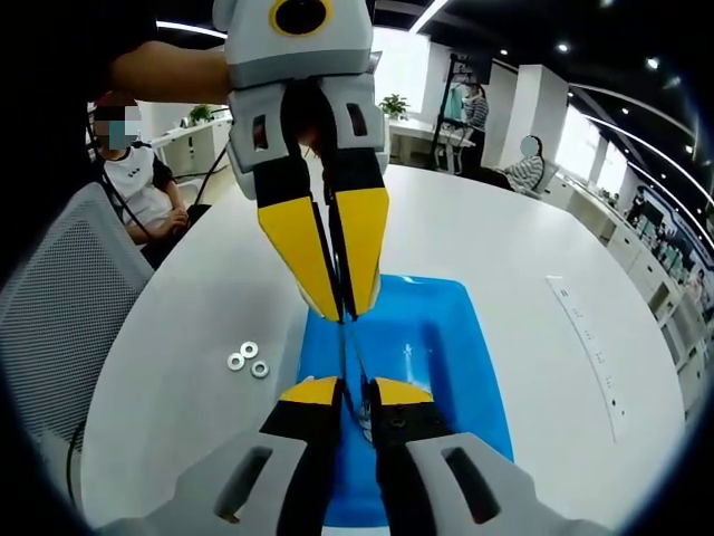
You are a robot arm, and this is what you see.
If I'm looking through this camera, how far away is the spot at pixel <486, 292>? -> 259 millimeters
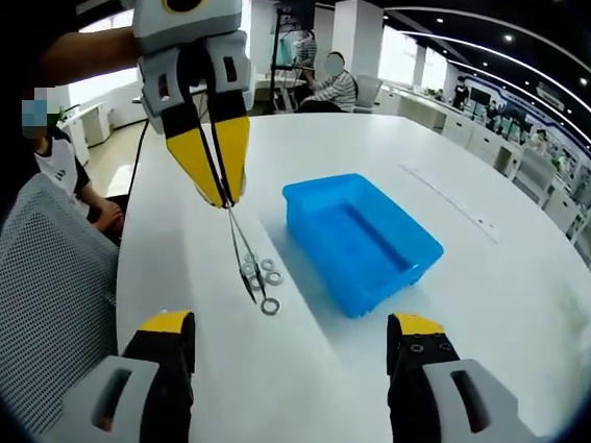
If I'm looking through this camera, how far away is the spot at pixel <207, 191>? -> 110 millimeters
